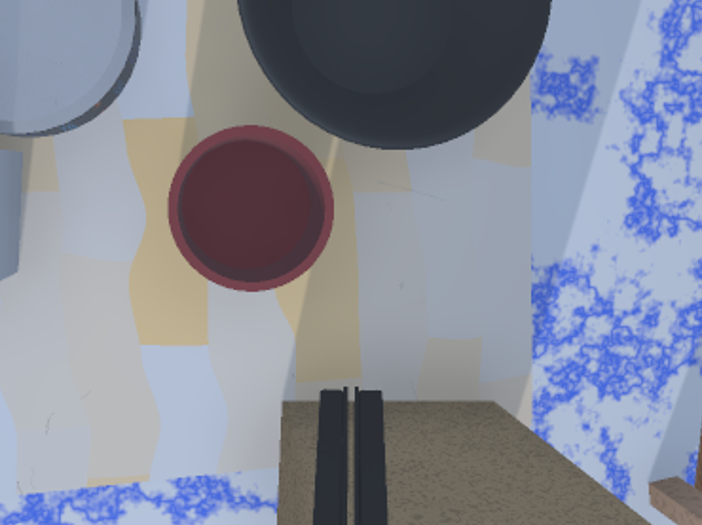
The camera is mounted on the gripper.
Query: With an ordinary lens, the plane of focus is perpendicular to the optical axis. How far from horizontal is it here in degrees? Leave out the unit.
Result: 13
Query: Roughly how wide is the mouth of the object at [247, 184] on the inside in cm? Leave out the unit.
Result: 5.2
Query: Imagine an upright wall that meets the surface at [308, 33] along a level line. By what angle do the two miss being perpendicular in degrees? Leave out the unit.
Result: 2
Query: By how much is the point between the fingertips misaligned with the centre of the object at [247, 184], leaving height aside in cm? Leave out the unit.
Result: 2.8
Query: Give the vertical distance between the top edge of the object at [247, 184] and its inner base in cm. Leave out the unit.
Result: 3.5
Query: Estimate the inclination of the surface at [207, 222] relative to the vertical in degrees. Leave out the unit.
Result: 90
